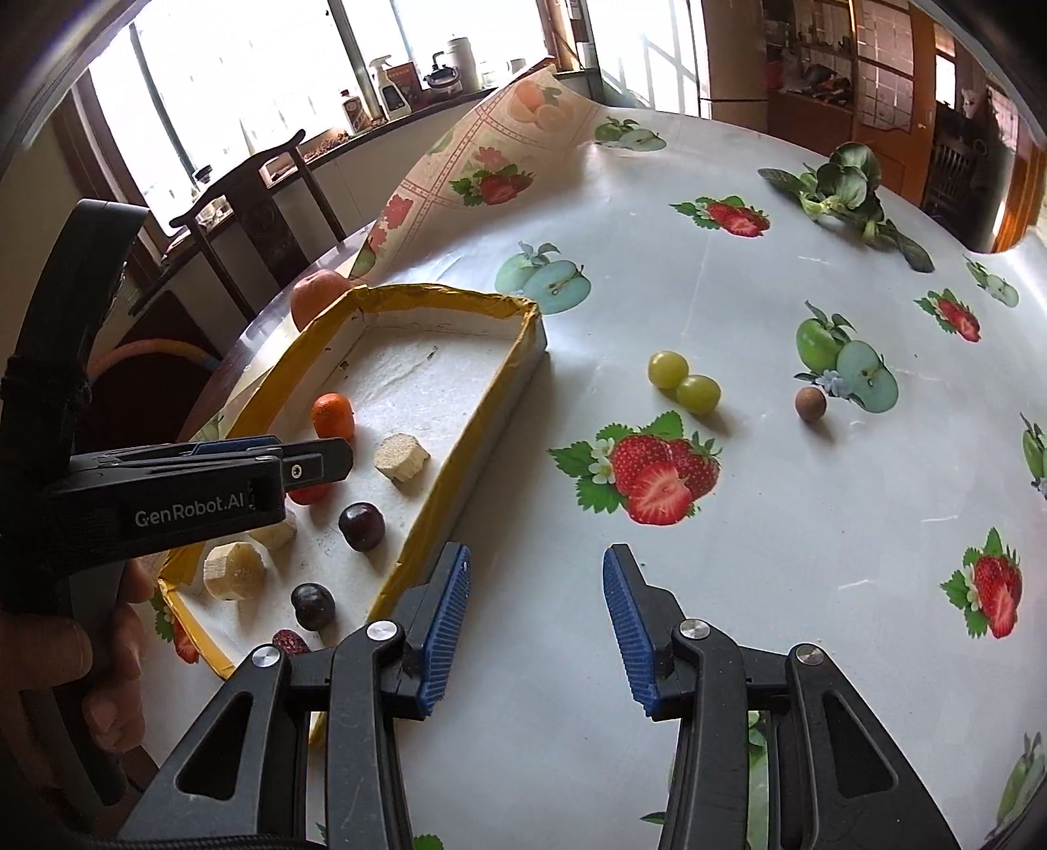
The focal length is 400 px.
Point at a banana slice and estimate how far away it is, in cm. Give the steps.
Location: (401, 456)
Opposite edges: (383, 474), (417, 440)
Size in the image = √((417 − 383)² + (474 − 440)²) = 48 px
Real size ≈ 2.9 cm
Depth = focal length × real size / size in the image = 400 × 2.9 / 48 = 24.2 cm
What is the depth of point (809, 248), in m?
0.267
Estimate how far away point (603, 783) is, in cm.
12.8
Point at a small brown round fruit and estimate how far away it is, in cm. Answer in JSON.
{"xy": [809, 399], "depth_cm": 20.1}
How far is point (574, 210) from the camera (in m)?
0.342
